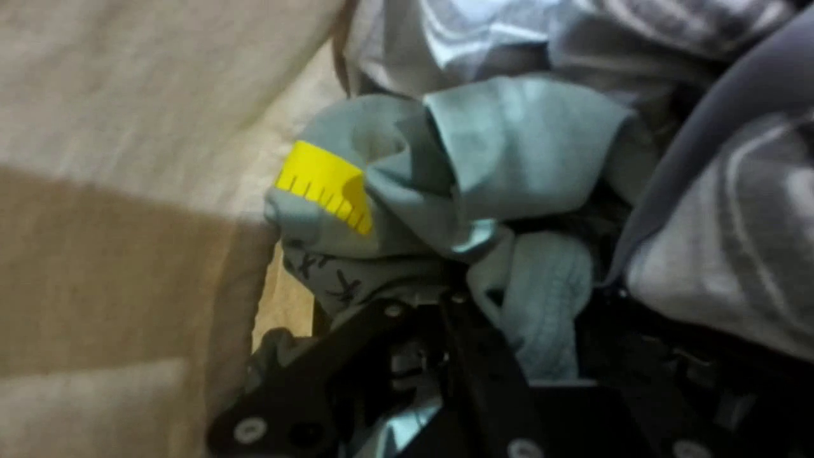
[INFO] the yellow strip_width: 0.017 meters.
[INFO] the yellow strip major axis length: 0.031 meters.
[INFO] range to the yellow strip: 0.150 meters.
